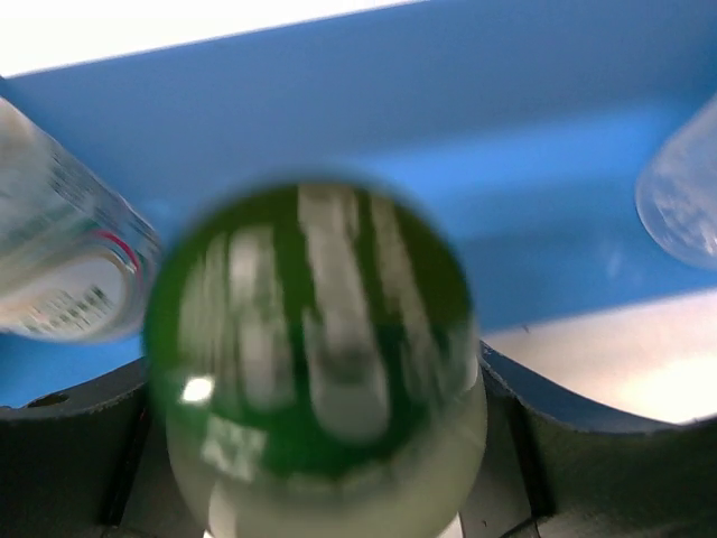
The segment joining the surface at (156, 493) and the squat bottle near (62, 263) has a length of 9.1 cm.
Between the surface at (701, 317) and the squat bottle near (62, 263), the one that comes first in depth is the squat bottle near (62, 263).
In this photo, of the surface at (531, 429) and the surface at (574, 377), the one closer to the camera is the surface at (531, 429).
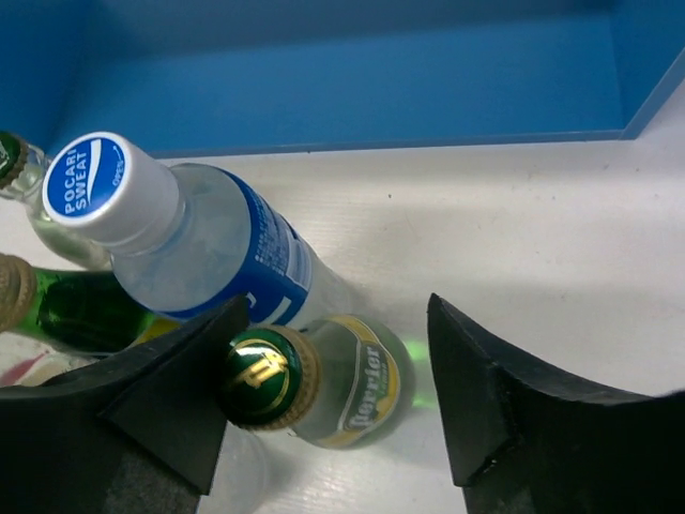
The segment joining the green Perrier bottle near (343, 380) and the surface at (267, 66) has a length of 31.3 cm.
Between the surface at (94, 305) and the green Perrier bottle near (343, 380), the one that comes first in depth is the green Perrier bottle near (343, 380).
In this photo, of the surface at (450, 200) and the surface at (301, 33), the one closer to the camera is the surface at (450, 200).
